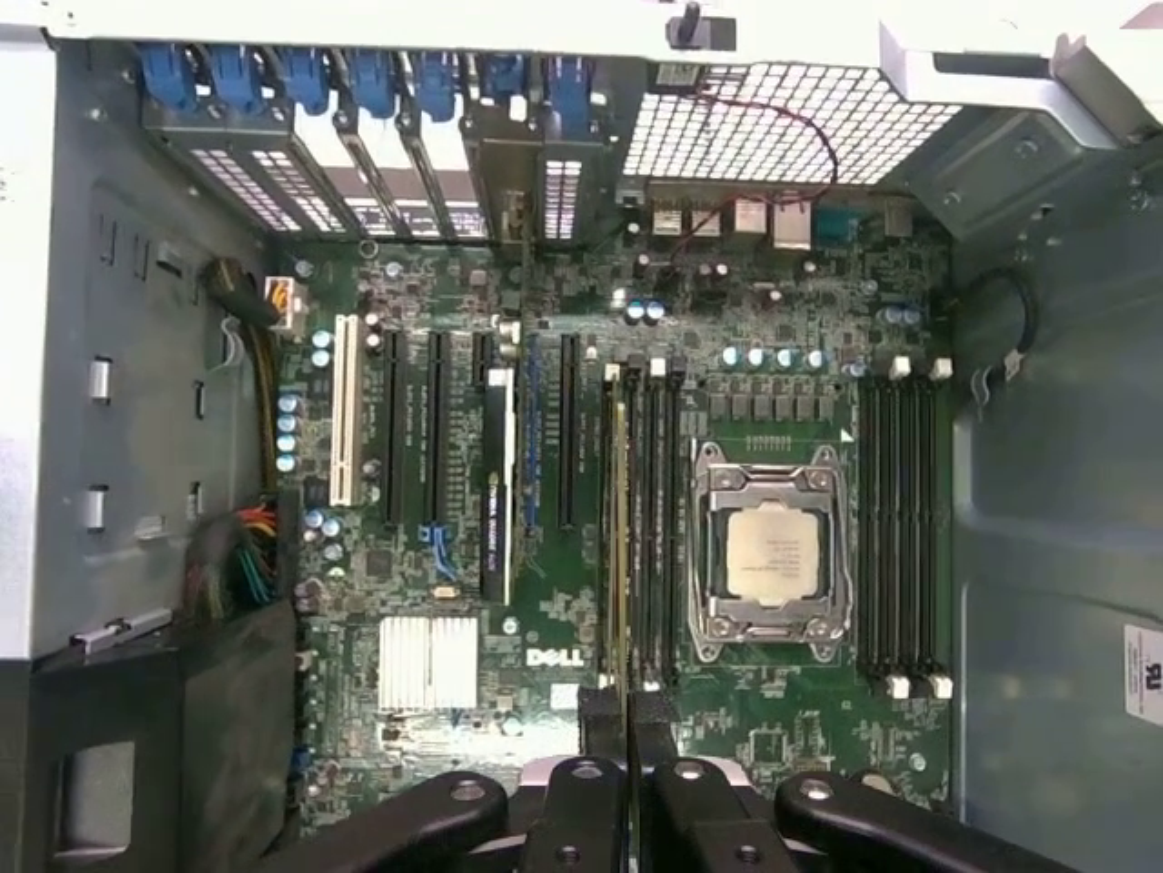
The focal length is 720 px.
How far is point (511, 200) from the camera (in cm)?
27.8
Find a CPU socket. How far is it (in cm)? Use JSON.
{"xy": [769, 581], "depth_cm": 33.5}
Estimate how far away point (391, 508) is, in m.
0.33
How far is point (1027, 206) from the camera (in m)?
0.27
